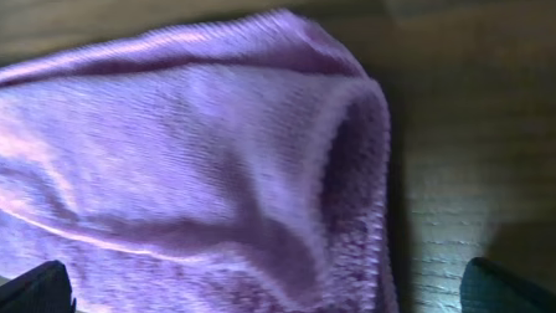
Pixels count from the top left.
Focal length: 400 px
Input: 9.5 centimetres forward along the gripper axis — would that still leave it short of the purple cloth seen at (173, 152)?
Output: no
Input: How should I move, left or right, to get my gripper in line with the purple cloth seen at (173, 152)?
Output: left
